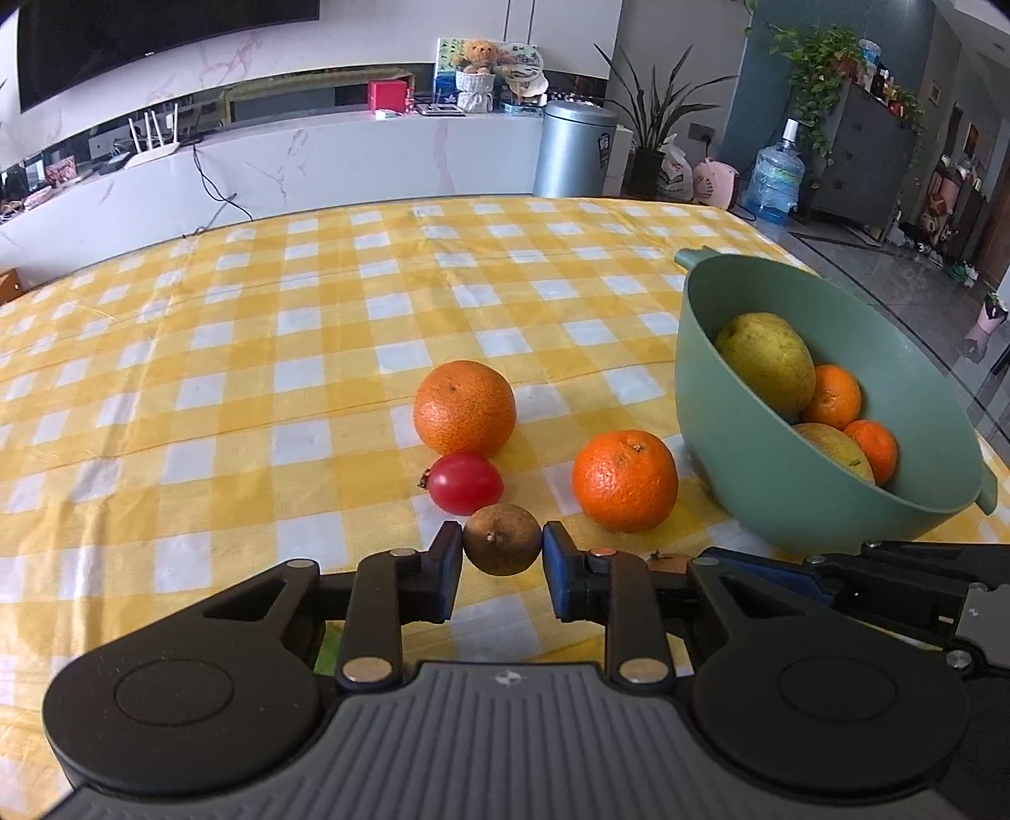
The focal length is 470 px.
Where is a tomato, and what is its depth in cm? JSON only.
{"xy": [464, 482], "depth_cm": 19.0}
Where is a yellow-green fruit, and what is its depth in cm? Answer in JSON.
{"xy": [762, 348], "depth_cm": 23.2}
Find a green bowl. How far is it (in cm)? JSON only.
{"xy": [766, 474], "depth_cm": 16.4}
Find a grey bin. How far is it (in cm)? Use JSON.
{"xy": [576, 140], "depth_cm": 133.8}
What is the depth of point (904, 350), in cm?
22.7
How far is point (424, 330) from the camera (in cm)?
29.5
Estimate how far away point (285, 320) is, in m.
0.29
